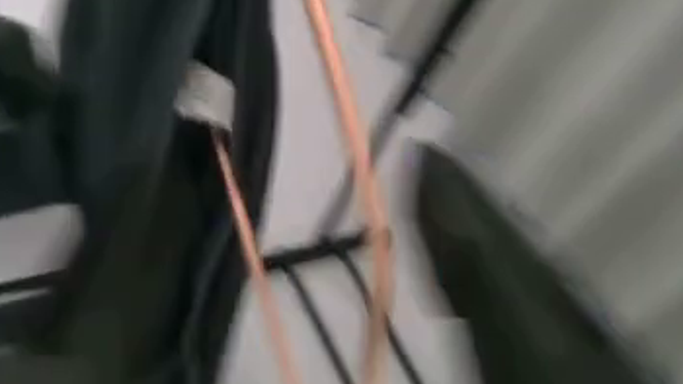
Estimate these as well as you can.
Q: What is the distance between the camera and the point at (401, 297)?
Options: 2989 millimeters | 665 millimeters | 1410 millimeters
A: 1410 millimeters
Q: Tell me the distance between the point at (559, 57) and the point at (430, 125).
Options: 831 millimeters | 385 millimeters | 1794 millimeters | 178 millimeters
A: 385 millimeters
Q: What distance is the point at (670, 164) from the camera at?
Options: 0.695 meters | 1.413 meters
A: 1.413 meters
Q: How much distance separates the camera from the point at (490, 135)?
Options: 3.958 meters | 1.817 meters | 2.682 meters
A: 1.817 meters
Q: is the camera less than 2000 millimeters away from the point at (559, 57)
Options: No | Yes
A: Yes
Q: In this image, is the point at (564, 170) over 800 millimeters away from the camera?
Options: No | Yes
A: Yes
